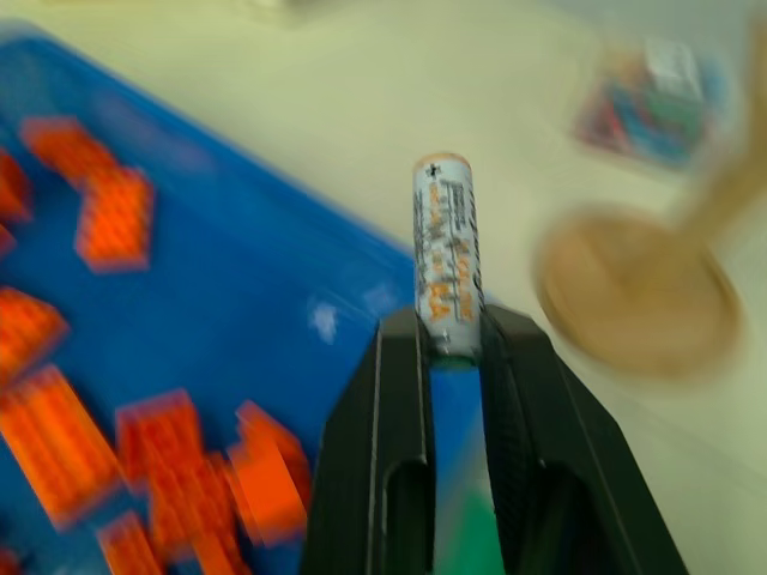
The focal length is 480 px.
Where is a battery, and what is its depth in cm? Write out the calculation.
Position in the image: (444, 254)
Edge pixels: (415, 259), (478, 257)
Size in pixels = sqrt((478 - 415)^2 + (259 - 257)^2) = 63 px
Physical size ≈ 1.4 cm
Depth = focal length * physical size / size in pixels = 480 * 1.4 / 63 = 10.7 cm
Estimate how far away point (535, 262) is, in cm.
30.0
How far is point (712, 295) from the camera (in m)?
0.29
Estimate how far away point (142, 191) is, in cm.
28.6
